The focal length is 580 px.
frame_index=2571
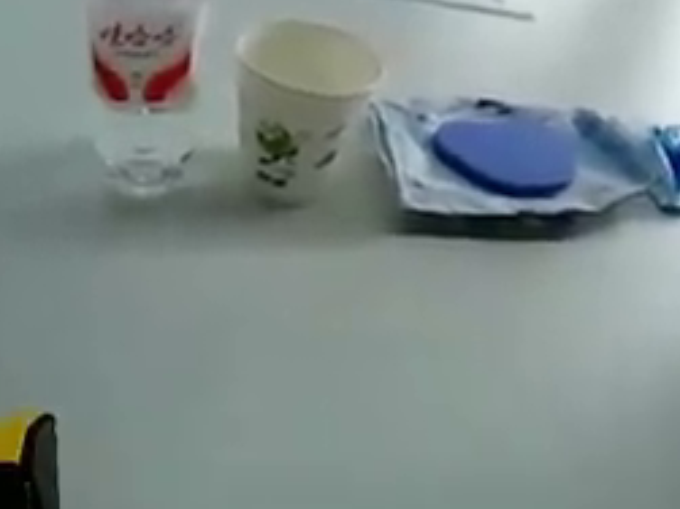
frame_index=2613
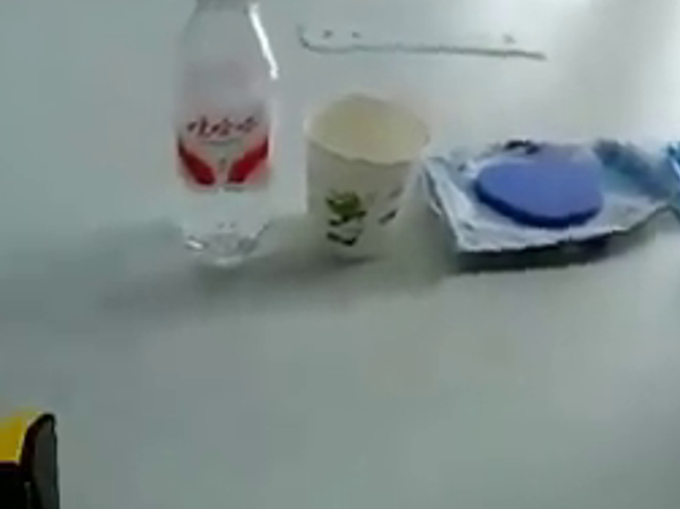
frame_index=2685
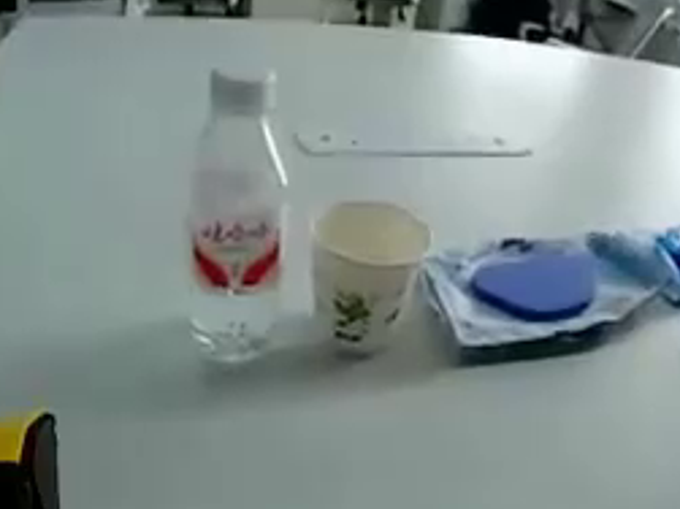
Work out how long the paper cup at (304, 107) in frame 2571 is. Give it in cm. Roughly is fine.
9
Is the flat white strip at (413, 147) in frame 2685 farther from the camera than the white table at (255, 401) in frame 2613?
Yes.
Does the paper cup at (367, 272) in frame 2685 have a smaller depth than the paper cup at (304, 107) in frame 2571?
No.
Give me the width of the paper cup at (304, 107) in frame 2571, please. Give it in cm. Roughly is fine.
6
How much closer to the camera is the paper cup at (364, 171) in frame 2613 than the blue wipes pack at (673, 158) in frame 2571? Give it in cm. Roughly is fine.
12
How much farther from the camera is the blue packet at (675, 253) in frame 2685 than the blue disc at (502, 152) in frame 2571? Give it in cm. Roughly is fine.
9
